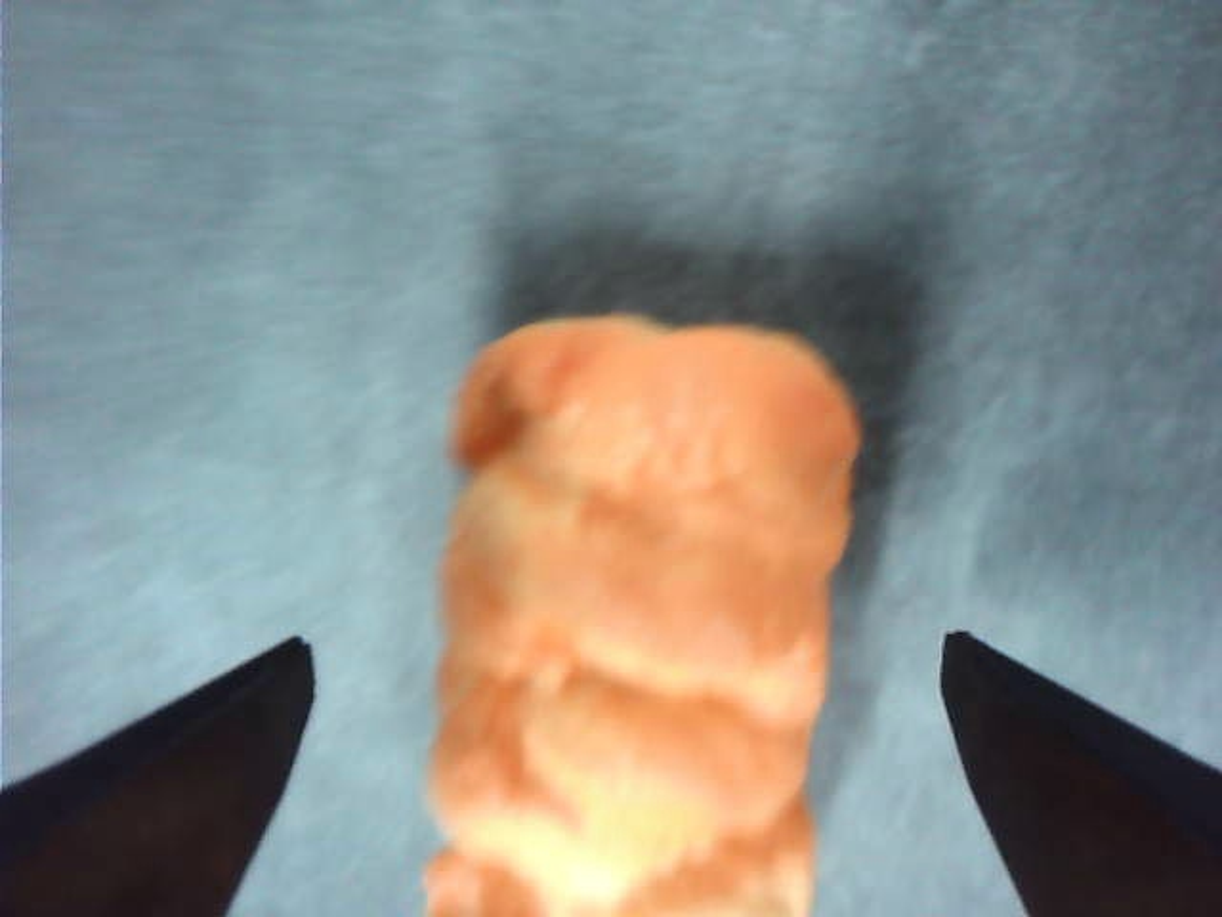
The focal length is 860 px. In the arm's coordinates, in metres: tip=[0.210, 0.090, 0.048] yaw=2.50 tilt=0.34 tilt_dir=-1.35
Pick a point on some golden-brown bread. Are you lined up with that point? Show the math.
Golden-brown bread: pixel (638, 631)
Going straight down, the gripper lands at: (633, 662)
Error right in the picture ≈ 0.005 m
Error up in the picture ≈ 0.011 m
Picture right, in the arm's axes = (cos(yaw), sin(yaw)) = (cos(2.50), sin(2.50)) = (-0.801, 0.598)
Picture up, in the arm's axes = (-sin(yaw), cos(yaw)) = (-0.598, -0.801)
Move = error right × picture right + error up × picture up = 0.005 × (-0.801, 0.598) + 0.011 × (-0.598, -0.801) = (-0.011, -0.006) m
New position = tip + move = (0.210, 0.090) + (-0.011, -0.006) = (0.199, 0.084) m
Distance to move = √((-0.011)² + (-0.006)²) = 0.013 m
Lined up (within 0.02 m)? 0.013 < 0.02, so yes
